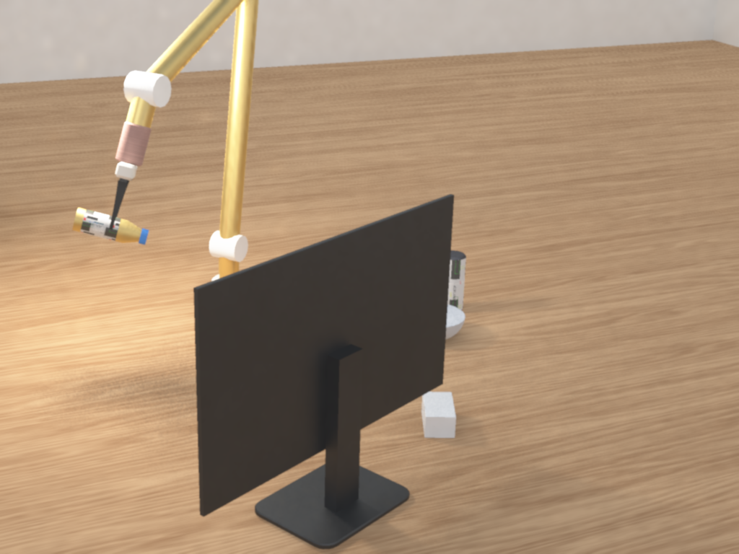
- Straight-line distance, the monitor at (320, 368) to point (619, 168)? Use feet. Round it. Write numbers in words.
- Seven feet
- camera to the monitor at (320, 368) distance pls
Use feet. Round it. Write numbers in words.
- Six feet
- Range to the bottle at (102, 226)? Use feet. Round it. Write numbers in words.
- Seven feet
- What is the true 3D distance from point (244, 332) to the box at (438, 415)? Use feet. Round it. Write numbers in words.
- Two feet
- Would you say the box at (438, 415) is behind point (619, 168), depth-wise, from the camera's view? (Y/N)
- N
